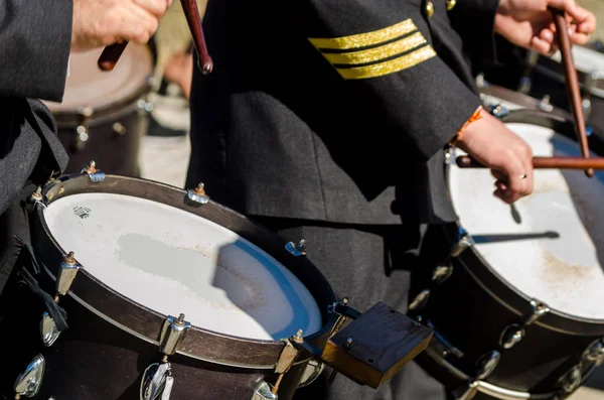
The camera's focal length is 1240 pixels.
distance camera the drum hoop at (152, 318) 1349 millimeters
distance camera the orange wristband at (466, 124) 1724 millimeters
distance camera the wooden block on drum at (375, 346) 1348 millimeters
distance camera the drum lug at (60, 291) 1375 millimeters
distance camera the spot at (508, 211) 2028 millimeters
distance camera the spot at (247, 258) 1569 millimeters
